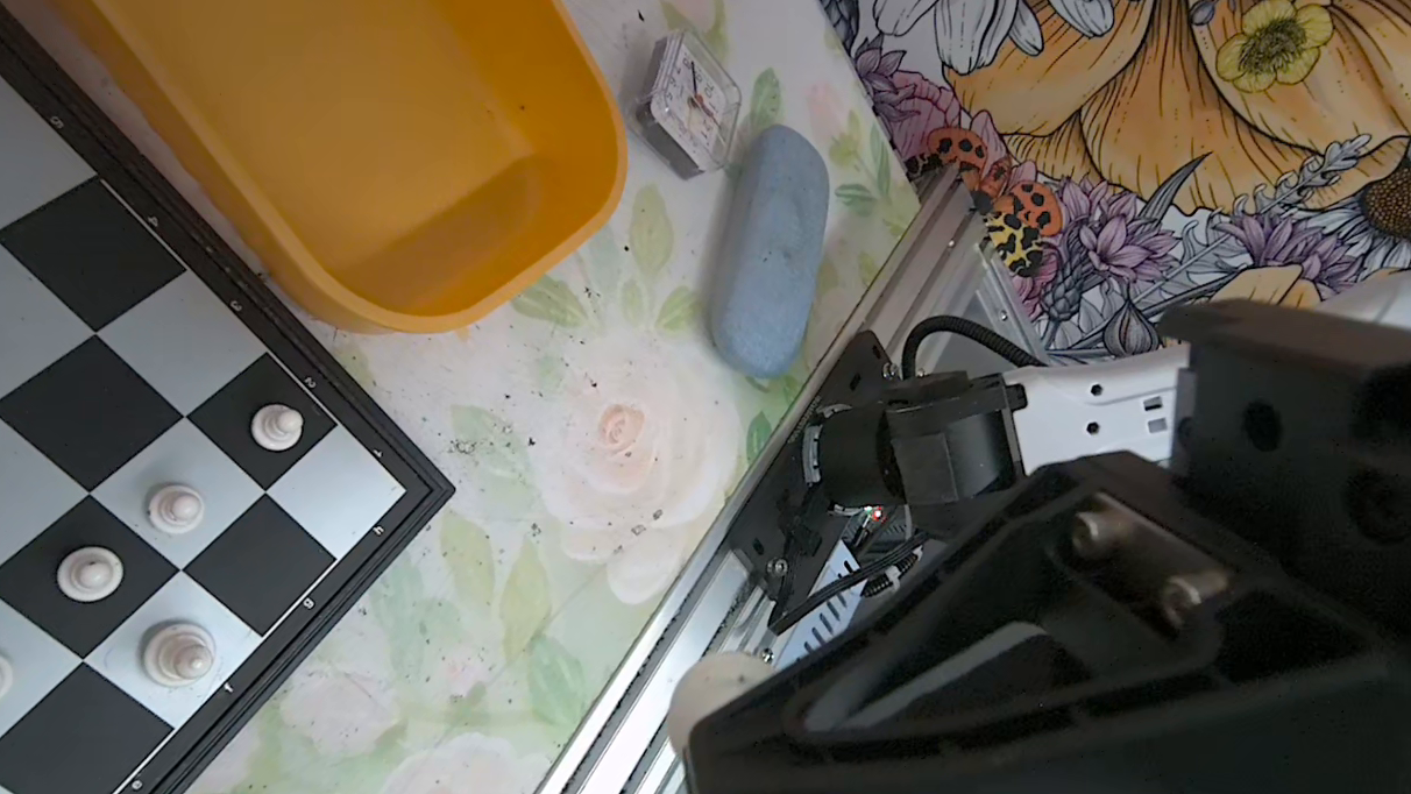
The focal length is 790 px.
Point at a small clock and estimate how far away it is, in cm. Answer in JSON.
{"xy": [693, 103], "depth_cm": 45.7}
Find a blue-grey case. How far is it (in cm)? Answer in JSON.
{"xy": [772, 252], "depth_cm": 47.2}
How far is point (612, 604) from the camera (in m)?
0.412
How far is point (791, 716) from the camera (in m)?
0.108
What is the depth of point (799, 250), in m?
0.485
